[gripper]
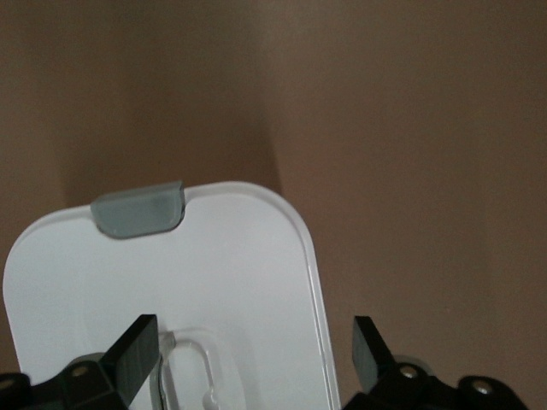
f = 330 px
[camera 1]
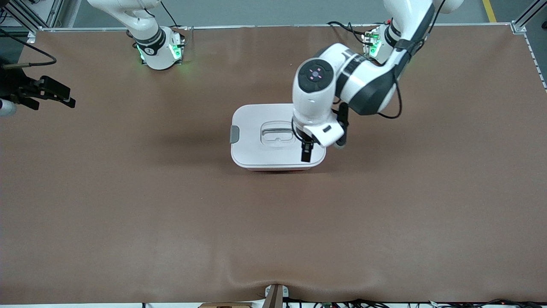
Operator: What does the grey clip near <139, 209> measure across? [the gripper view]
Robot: I'd say 33 millimetres.
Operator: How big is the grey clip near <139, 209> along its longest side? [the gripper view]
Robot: It comes to about 64 millimetres.
